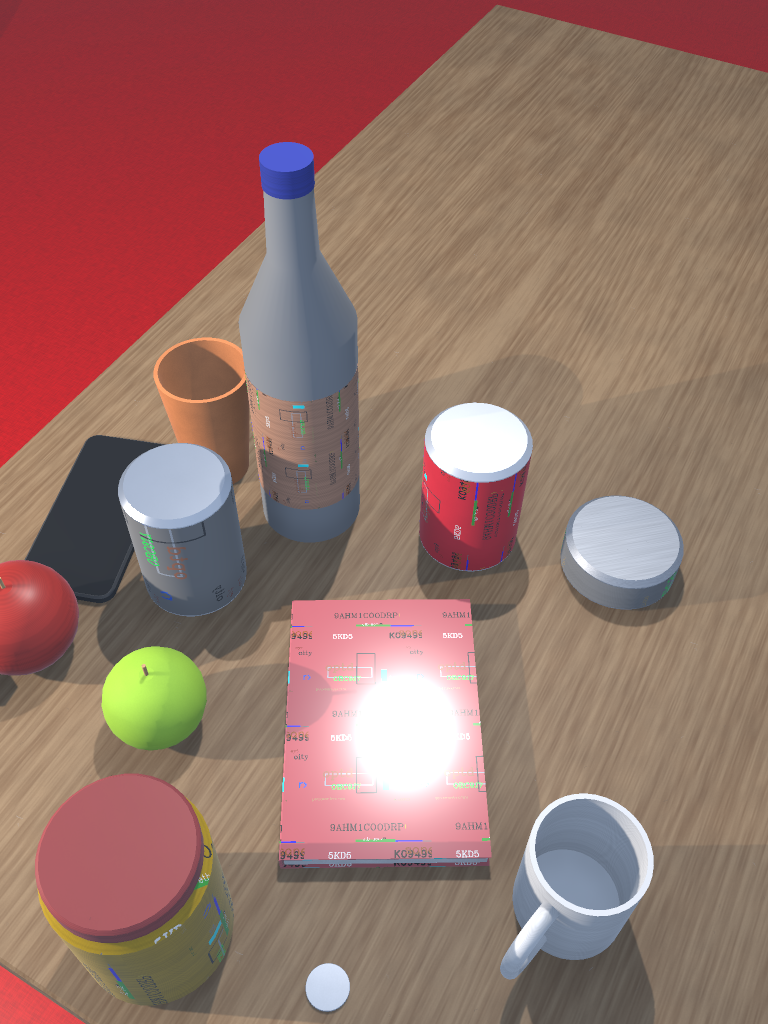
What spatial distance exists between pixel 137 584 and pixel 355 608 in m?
0.165

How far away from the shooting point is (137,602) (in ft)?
2.357

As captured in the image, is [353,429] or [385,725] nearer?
[385,725]

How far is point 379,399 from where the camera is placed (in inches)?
33.57

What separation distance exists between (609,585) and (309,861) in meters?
0.277

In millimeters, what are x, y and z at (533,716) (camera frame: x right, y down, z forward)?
(100, 137, 664)

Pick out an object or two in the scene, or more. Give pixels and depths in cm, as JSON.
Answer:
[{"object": "book", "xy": [383, 737], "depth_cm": 63.8}, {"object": "can", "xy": [621, 552], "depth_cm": 70.8}]

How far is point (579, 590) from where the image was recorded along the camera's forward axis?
2.367 feet

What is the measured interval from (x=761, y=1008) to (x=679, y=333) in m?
0.572

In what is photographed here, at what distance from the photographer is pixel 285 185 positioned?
542 mm

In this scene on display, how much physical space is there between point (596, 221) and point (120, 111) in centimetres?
175.9

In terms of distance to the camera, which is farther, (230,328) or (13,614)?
(230,328)

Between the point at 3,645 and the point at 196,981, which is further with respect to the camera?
the point at 3,645

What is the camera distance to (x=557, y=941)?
0.549 metres

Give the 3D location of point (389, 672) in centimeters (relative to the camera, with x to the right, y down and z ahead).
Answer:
(0.4, 10.8, 66.8)

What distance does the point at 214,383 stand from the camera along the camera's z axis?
77.1 cm

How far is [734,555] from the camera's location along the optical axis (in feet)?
2.464

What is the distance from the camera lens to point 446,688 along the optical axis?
0.661 m
